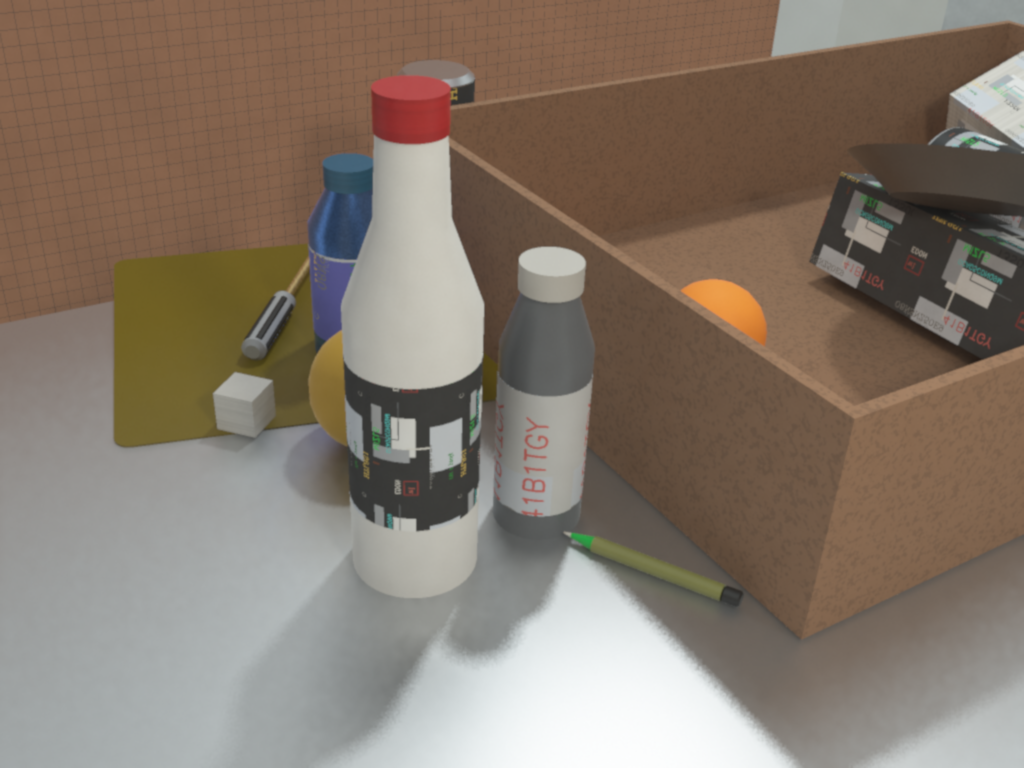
which one closer to camera, the cube near column 244, row 404 or the surface at column 687, row 281?
=> The cube near column 244, row 404, by the look of it.
Could you tell me how far apart the surface at column 620, row 205 and the bottle near column 543, row 398 really are?
=> Roughly 376mm in a straight line.
The surface at column 696, row 22 — depth?
=> The surface at column 696, row 22 sits about 1293mm away.
Tell me the distance from the viewpoint to the bottle near column 543, row 398.
=> Around 518mm.
how about the surface at column 442, row 272, is it farther than 1000mm from the camera
True or false?
=> false
Measure how far the cube near column 244, row 404 and the pen near column 661, row 569 are from each other.
=> 243mm or so.
Estimate the camera's range to the pen near column 661, row 569.
=> Its depth is about 537mm.
